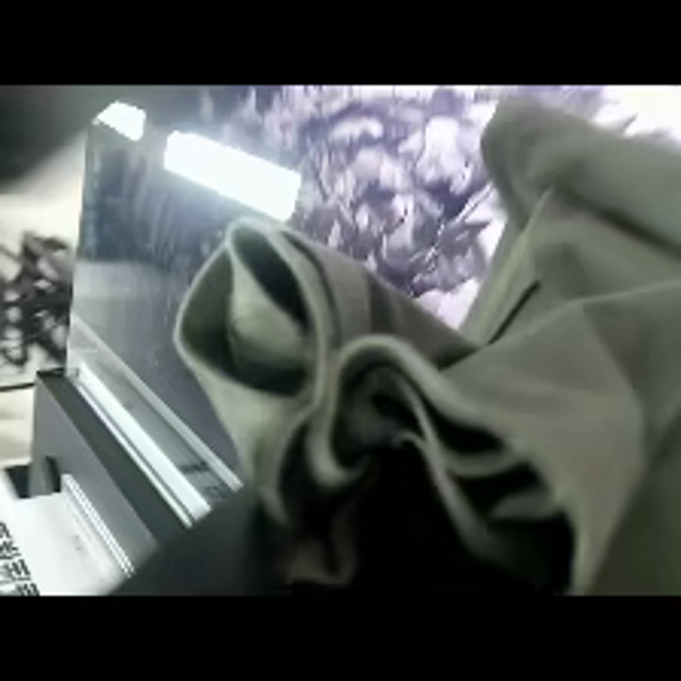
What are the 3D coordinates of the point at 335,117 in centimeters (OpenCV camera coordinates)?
(2.5, -16.5, 44.1)

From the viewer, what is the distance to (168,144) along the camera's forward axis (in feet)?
2.065

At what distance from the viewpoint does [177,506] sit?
0.669 m

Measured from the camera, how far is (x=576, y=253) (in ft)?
0.905

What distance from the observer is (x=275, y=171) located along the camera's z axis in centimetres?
49.8

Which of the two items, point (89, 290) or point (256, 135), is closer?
point (256, 135)

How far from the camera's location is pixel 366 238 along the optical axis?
42.3 centimetres

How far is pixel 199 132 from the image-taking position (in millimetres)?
584

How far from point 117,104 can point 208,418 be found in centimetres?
34.8

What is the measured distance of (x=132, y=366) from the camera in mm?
738

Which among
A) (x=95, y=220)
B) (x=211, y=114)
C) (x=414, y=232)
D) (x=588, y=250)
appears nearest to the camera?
(x=588, y=250)

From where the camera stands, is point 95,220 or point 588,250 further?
point 95,220

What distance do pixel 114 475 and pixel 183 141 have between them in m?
0.356

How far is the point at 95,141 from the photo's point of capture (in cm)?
76.8

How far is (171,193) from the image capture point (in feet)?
2.074

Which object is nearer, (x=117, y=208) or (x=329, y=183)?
(x=329, y=183)

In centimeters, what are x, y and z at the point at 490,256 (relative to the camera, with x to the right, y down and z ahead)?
(9.7, -6.0, 34.8)

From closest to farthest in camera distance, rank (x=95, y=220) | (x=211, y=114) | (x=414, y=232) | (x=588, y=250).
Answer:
(x=588, y=250), (x=414, y=232), (x=211, y=114), (x=95, y=220)

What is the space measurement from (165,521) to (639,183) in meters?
0.535

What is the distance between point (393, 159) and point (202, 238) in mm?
233

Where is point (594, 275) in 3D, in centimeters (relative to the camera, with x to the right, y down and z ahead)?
(11.5, -4.0, 27.0)

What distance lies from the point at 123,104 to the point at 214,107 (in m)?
0.189

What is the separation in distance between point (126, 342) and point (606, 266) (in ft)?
1.848
